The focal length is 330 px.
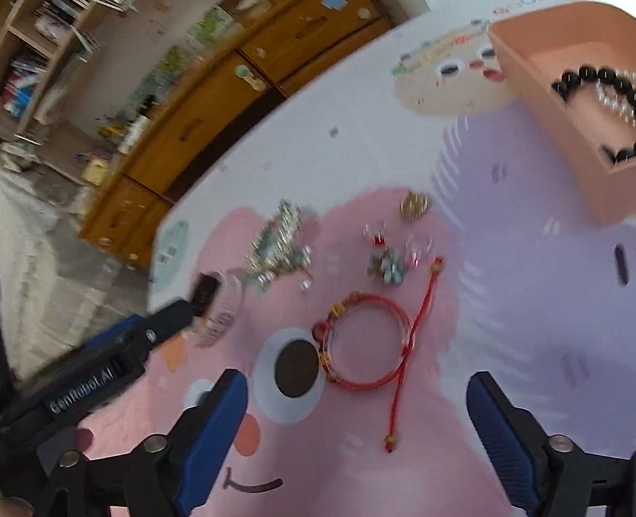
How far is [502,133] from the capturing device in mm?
208

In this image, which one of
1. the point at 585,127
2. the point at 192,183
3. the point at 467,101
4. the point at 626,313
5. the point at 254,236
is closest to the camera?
the point at 626,313

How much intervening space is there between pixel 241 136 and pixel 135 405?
78.7cm

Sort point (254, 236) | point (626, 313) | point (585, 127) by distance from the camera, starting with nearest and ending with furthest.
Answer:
1. point (626, 313)
2. point (585, 127)
3. point (254, 236)

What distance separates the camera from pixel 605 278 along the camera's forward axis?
0.131 meters

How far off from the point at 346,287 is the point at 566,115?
0.185m

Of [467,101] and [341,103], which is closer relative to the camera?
[467,101]

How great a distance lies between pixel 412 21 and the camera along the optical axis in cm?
36.2

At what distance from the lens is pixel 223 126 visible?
91.1cm

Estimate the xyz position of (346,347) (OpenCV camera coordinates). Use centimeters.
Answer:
(1.8, 5.9, 21.3)

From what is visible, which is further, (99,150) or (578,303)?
(99,150)

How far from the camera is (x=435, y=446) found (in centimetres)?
15.2

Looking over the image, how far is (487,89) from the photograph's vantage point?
23.4 centimetres

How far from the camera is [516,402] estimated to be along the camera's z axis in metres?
0.137

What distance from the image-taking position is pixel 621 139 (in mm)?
148

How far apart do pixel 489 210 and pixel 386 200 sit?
0.080 metres

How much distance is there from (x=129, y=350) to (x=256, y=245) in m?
0.196

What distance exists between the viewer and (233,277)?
1.065 feet

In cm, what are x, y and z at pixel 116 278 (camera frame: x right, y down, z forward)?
(-85.7, 6.6, 122.1)

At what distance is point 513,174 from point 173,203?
1.116 m

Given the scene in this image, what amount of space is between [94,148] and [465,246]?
1.597 metres

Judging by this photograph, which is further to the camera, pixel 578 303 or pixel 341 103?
pixel 341 103

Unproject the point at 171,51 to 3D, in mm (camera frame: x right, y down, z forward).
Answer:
(-670, -921, 1153)
